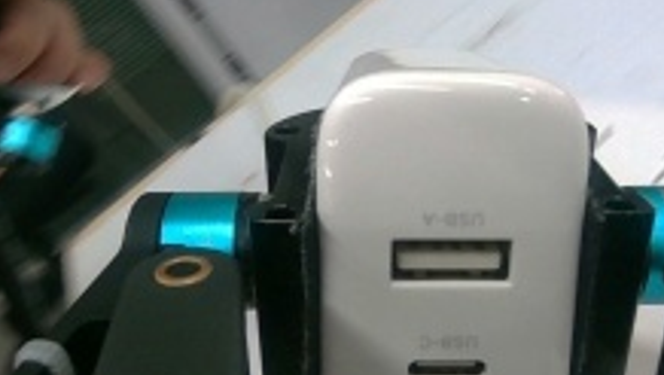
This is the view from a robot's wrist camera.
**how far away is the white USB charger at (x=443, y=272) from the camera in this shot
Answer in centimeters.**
8.0 cm or so.

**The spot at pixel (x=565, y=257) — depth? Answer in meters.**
Around 0.077 m.

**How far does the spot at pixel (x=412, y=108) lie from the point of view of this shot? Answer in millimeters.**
74 mm or so.

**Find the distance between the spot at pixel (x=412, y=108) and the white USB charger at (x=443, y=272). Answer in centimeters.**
approx 2.1 cm

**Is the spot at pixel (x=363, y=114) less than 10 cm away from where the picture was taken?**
yes

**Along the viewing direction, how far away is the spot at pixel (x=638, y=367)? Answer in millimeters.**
Around 179 mm.

